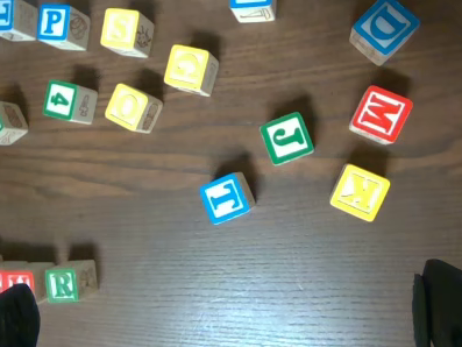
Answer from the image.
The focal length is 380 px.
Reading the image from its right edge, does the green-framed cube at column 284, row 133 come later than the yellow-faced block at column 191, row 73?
No
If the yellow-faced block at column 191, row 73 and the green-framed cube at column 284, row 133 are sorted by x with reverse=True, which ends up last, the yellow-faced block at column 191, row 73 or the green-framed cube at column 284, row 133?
The yellow-faced block
